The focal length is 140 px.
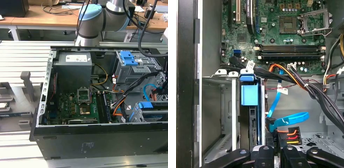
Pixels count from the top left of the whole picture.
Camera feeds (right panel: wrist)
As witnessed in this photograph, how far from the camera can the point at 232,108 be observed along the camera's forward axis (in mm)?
184

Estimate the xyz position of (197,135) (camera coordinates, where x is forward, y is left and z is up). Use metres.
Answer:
(0.170, 0.075, -0.063)

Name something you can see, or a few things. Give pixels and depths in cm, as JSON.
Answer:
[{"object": "disk", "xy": [254, 130], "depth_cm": 18.4}, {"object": "grey drive cage", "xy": [227, 105], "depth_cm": 33.6}]

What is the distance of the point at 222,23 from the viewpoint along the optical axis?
333mm

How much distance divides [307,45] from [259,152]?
10.94 inches

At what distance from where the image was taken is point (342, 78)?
24.8cm

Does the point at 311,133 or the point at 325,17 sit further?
the point at 311,133

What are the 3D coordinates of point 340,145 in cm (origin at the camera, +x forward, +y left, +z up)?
(26.0, -15.7, -11.9)

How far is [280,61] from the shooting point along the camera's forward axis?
317mm

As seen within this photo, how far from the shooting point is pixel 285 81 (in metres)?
0.281

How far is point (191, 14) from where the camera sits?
172mm

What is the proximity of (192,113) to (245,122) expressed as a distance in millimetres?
65

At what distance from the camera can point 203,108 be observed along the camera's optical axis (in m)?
0.234

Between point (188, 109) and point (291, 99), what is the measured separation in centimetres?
23.5

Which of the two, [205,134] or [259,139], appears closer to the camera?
[259,139]

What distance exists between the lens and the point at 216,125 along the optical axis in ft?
0.956

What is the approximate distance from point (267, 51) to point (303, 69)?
94 mm

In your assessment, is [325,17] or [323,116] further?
[325,17]
